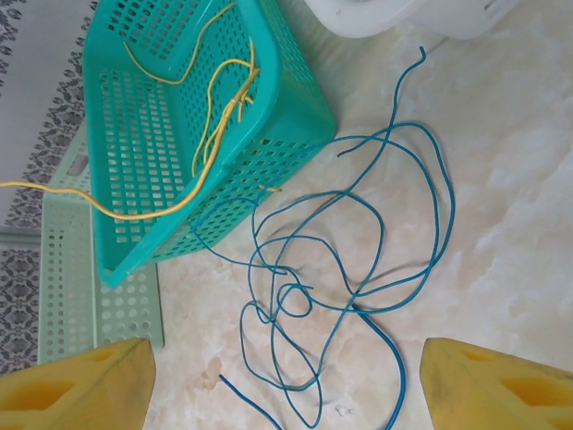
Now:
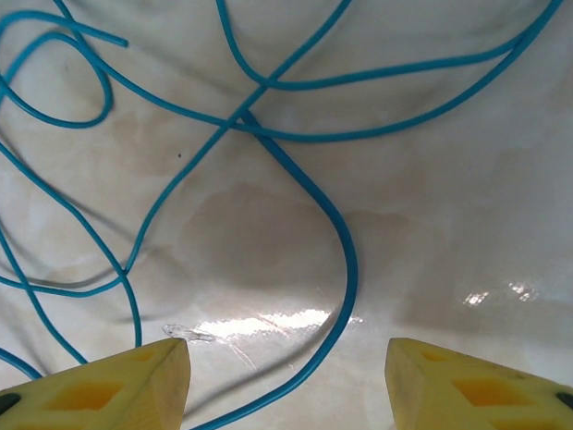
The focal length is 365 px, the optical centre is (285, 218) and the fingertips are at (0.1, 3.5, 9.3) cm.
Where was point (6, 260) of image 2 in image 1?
[277, 376]
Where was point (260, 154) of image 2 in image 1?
[360, 321]
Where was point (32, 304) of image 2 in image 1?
[286, 397]
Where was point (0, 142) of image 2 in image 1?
[277, 326]
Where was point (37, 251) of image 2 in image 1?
[287, 371]
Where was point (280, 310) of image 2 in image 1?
[379, 394]
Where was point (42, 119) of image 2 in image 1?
[290, 316]
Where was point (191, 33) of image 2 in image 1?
[333, 280]
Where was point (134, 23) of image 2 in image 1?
[316, 280]
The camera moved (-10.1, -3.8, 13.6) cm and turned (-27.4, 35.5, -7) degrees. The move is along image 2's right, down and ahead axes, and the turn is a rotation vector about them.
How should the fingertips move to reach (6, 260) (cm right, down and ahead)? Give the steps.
In image 1: (277, 376)
Lens distortion: small
With the camera's turn undone = (277, 376) rotated by (27.4, -35.5, 7) degrees = (9, 183)
Disparity in y = 183 - 260 = -77 px
Pixels from centre = 183 - 218 = -35 px
Depth = (focal length × move down - pixels from centre × move ahead) / disparity = (365 × (-3.8) - (-35) × 13.6) / (-77) = (-1387 - (-476)) / (-77) = -911 / (-77) = 11.8 cm
Right of the camera = (x - centre x) × depth / focal length = (6 - 285) × 11.8 / 365 = -9.0 cm
Down from the camera = (y - centre y) × depth / focal length = (260 - 218) × 11.8 / 365 = 1.4 cm
Offset = (right, down, depth) - fingertips = (-9.0, 1.4, 11.8) - (0.1, 3.5, 9.3) = (-9.1, -2.1, 2.5) cm
Is that point where the fingertips would close? no
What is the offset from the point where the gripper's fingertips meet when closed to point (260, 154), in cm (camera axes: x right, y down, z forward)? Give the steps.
In image 1: (360, 321)
Lens distortion: small
With the camera's turn undone = (360, 321) rotated by (27.4, -35.5, 7) degrees = (117, 132)
Disparity in x = 117 - 260 = -143 px
Pixels from centre = 117 - 285 = -168 px
Depth = (focal length × move right - pixels from centre × move ahead) / disparity = (365 × (-10.1) - (-168) × 13.6) / (-143) = (-3686.5 - (-2284.8)) / (-143) = -1401.7 / (-143) = 9.8 cm
Right of the camera = (x - centre x) × depth / focal length = (260 - 285) × 9.8 / 365 = -0.7 cm
Down from the camera = (y - centre y) × depth / focal length = (154 - 218) × 9.8 / 365 = -1.7 cm
Offset = (right, down, depth) - fingertips = (-0.7, -1.7, 9.8) - (0.1, 3.5, 9.3) = (-0.8, -5.2, 0.5) cm
Is that point where the fingertips would close? no
